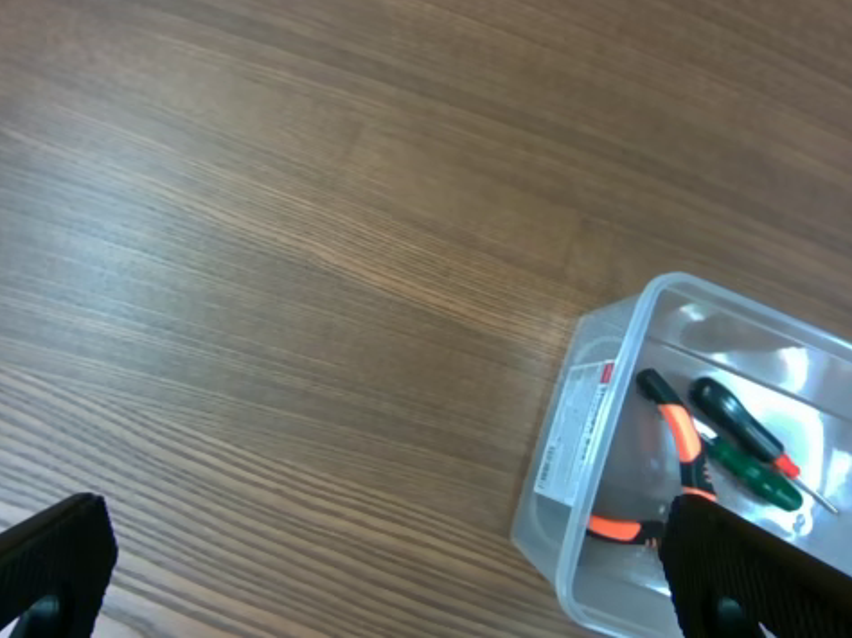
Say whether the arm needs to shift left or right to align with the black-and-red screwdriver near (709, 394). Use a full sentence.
The lateral correction needed for the black-and-red screwdriver near (709, 394) is to the right.
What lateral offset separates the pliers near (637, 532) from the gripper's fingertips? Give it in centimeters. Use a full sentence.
With respect to the gripper tips, the lateral displacement of the pliers near (637, 532) is 15.7 cm right.
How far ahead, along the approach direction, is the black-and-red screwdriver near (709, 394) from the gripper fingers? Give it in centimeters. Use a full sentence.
The black-and-red screwdriver near (709, 394) lies ahead of the gripper tips, along the gripper axis, by 25.2 cm.
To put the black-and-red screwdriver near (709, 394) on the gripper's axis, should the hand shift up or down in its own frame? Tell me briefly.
Shift down.
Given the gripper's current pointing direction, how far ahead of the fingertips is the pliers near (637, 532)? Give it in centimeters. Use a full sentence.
Along the gripper's pointing direction, the pliers near (637, 532) lies ahead of the fingertips by 20.3 cm.
